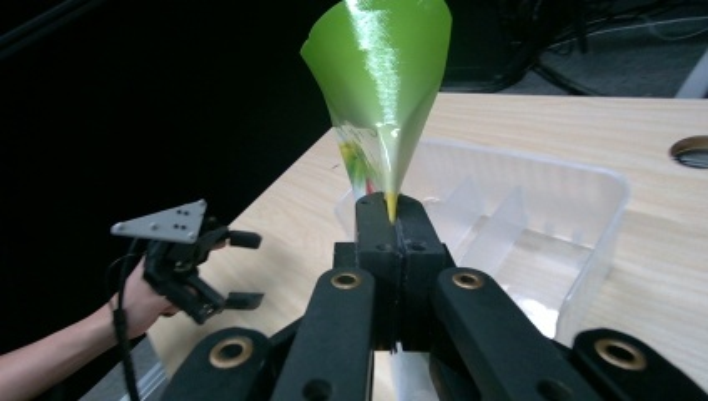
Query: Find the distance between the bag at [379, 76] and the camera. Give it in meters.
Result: Roughly 0.094 meters.
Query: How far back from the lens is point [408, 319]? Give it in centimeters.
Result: About 8.0 centimeters.
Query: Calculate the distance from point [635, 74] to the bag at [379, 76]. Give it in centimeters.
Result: ~178.9 centimeters
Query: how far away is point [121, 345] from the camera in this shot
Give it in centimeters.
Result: 39.9 centimeters, roughly.
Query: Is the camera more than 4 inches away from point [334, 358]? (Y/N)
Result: N
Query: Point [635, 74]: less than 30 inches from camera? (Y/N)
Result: N
